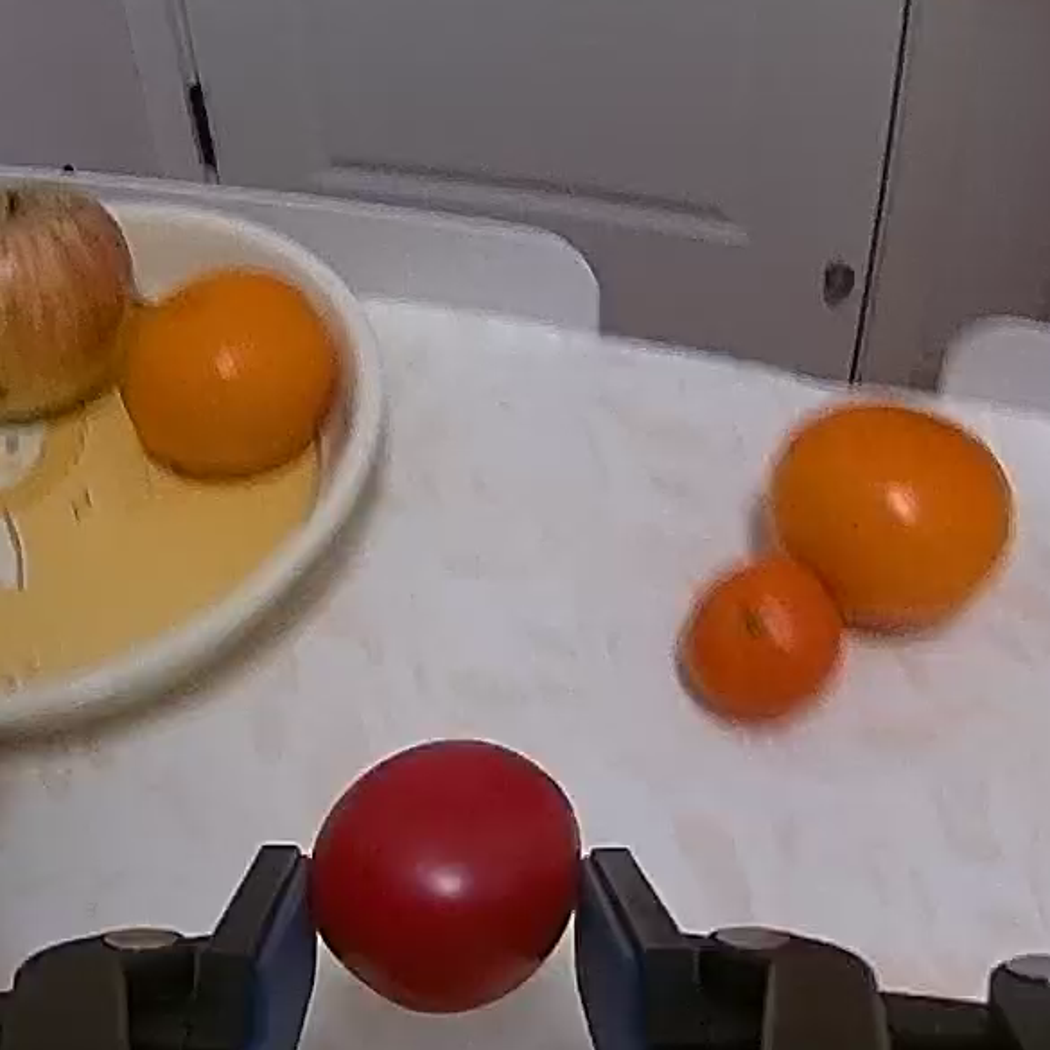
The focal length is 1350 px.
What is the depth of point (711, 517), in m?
0.350
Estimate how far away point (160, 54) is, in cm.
139.8
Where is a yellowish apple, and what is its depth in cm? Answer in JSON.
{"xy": [9, 297], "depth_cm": 34.4}
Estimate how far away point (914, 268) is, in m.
1.306
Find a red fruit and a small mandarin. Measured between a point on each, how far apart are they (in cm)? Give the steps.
Red fruit: at (446, 871), depth: about 13.2 cm
Small mandarin: at (760, 638), depth: about 29.0 cm
Offset in the image plane: about 7.3 cm
Depth offset = 29.0 - 13.2 = 15.8 cm
Total distance = sqrt(offset in the image plane^2 + depth offset^2) = sqrt(7.3^2 + 15.8^2) = 17.4 cm
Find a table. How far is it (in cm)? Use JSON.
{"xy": [598, 467], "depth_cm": 36.5}
